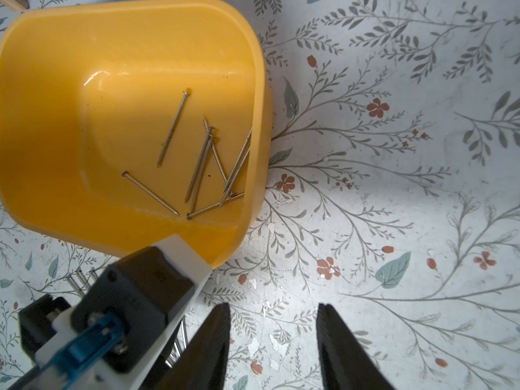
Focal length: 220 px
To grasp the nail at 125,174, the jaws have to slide left.
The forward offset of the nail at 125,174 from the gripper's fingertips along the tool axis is 5.9 in.
